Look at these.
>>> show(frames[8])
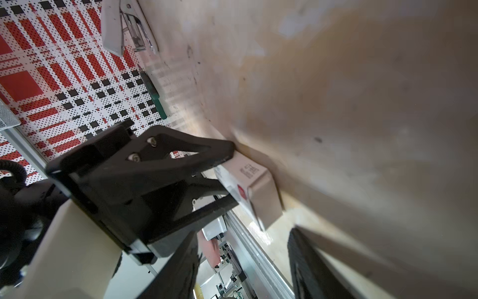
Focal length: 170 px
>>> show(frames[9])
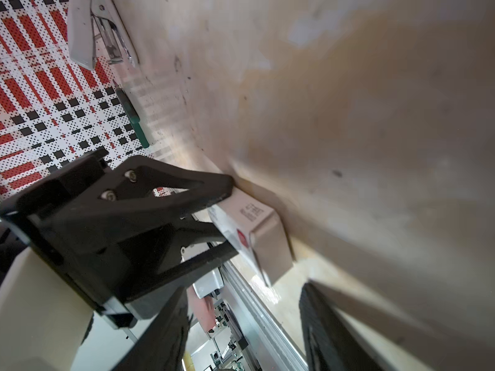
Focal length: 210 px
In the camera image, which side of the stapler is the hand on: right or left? Right.
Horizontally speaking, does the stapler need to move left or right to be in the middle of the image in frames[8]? Right.
